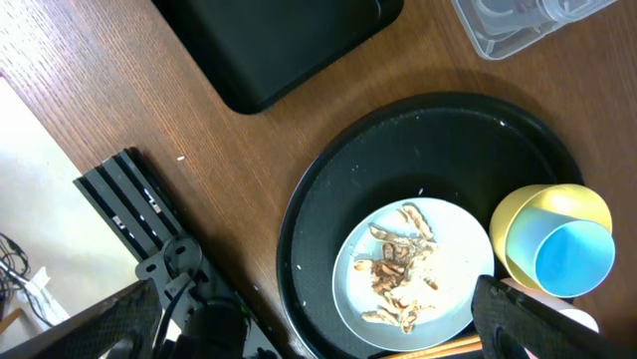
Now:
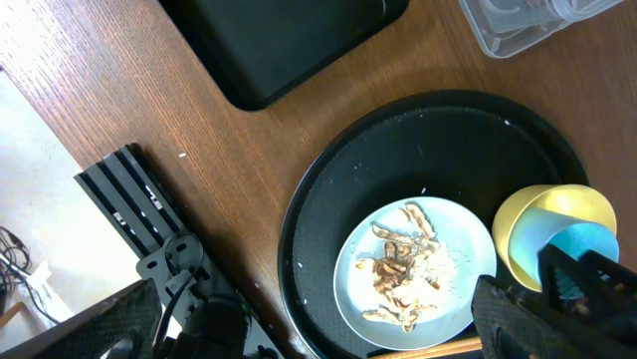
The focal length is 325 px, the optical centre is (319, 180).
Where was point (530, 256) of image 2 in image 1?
[527, 256]
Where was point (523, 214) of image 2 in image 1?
[519, 214]
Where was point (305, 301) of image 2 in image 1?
[304, 303]
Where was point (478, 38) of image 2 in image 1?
[472, 40]
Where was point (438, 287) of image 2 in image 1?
[436, 288]
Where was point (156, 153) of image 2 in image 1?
[155, 156]
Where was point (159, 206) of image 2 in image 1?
[158, 210]
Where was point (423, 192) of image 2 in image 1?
[420, 193]
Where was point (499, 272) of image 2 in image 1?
[496, 272]
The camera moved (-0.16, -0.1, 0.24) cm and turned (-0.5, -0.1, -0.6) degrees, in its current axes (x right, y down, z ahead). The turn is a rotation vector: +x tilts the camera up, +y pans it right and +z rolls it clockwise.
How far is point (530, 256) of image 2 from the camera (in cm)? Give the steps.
In image 1: (527, 256)
Lens distortion: small
With the camera's turn undone = (527, 256) rotated by (0.5, 0.1, 0.6) degrees = (527, 255)
Disparity in x = 527 - 530 = -3 px, too small to triangulate
Depth by eye ≈ 30.4 cm
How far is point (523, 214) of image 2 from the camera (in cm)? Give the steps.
In image 1: (519, 214)
Lens distortion: small
With the camera's turn undone = (519, 214) rotated by (0.5, 0.1, 0.6) degrees = (519, 213)
Disparity in x = 519 - 523 = -4 px, too small to triangulate
Depth by eye ≈ 33.3 cm
